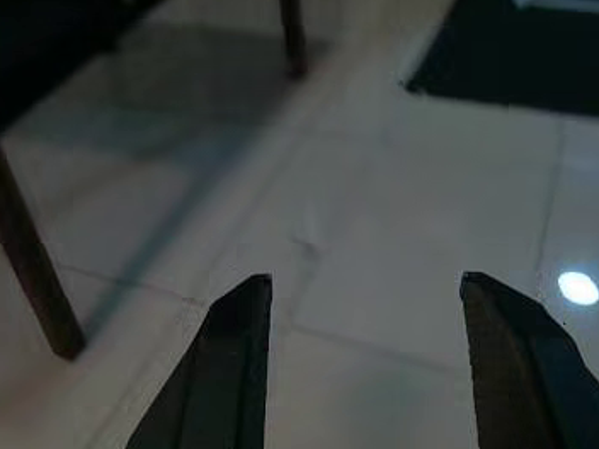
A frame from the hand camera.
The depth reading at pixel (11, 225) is 94 cm.
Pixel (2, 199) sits 91 cm from the camera.
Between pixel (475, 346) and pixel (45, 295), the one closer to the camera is pixel (475, 346).
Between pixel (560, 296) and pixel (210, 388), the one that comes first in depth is pixel (210, 388).
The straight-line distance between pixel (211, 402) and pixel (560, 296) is 115 cm.
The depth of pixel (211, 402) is 8 cm.
